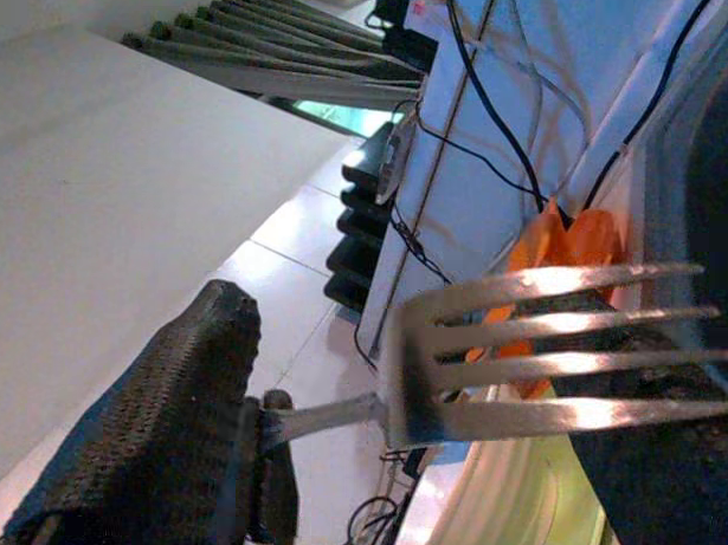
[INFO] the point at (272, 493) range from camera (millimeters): 177
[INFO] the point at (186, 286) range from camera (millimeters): 983
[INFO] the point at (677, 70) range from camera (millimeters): 418
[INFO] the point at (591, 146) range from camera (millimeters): 513
